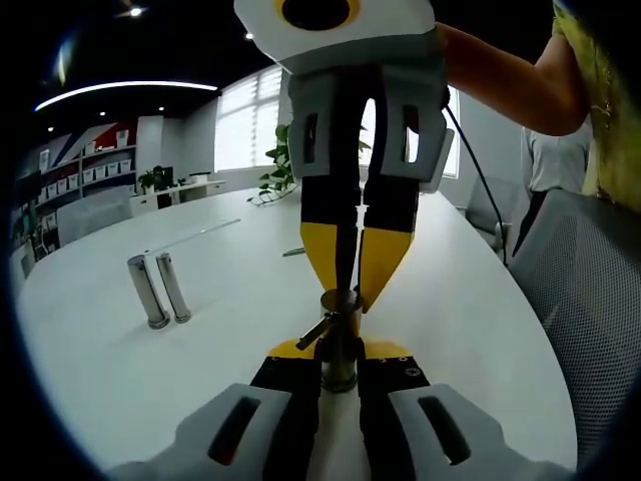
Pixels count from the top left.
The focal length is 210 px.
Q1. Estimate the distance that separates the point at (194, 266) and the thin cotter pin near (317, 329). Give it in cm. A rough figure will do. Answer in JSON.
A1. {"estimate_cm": 25}

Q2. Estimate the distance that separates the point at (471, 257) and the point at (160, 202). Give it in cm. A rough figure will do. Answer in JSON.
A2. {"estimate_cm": 386}

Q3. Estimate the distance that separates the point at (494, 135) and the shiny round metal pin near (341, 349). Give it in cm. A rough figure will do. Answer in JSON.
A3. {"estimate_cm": 257}

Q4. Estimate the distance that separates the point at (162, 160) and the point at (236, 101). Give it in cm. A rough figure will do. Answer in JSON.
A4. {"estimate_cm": 249}

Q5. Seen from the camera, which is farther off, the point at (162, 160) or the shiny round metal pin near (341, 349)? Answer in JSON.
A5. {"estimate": "point at (162, 160)"}

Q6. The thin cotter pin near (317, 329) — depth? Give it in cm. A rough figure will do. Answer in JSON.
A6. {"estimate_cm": 8}

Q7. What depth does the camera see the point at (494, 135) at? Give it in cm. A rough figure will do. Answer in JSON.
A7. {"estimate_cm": 158}

